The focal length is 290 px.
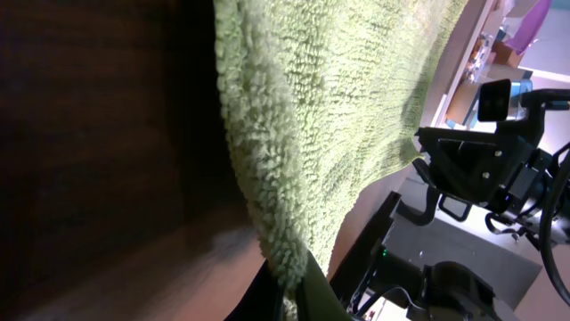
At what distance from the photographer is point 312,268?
0.253ft

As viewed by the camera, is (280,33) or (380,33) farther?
(380,33)

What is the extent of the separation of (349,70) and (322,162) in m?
0.041

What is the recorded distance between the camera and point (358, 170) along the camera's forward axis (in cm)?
18.7

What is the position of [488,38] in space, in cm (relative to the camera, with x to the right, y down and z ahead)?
(72.2, -43.8, 102.9)

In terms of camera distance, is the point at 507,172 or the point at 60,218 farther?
the point at 507,172

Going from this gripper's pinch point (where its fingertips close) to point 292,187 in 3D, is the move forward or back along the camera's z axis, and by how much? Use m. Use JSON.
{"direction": "back", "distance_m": 0.017}

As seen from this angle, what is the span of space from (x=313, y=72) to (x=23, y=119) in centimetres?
7.6

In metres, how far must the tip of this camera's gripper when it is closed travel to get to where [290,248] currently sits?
0.023

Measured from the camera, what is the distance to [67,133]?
0.044 metres

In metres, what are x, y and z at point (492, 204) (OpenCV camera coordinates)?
(0.181, 0.039, 0.253)

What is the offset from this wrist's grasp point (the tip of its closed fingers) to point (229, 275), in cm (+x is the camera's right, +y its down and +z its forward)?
(-2.1, 0.9, 1.2)

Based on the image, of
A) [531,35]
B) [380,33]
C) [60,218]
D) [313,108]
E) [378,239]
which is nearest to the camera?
[60,218]

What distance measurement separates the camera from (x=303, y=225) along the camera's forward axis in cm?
8.1

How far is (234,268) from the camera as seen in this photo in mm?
109

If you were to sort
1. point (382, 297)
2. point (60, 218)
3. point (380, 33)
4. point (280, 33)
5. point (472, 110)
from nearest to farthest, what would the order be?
point (60, 218), point (280, 33), point (380, 33), point (382, 297), point (472, 110)

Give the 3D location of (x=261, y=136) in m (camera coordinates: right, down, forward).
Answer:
(-0.006, -0.006, 0.068)

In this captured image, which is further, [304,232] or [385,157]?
[385,157]

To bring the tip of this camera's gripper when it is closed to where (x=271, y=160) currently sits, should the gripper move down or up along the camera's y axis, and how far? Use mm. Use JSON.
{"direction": "up", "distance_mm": 34}

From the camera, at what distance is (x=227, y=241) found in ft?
0.315

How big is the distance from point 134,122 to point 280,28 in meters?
0.043

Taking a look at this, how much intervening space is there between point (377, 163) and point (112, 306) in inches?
7.66

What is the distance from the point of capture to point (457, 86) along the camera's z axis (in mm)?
1099

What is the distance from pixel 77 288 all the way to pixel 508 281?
3236 millimetres

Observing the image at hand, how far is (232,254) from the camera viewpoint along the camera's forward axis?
102mm

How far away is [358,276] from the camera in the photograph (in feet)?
1.186

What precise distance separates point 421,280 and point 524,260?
2.830 metres
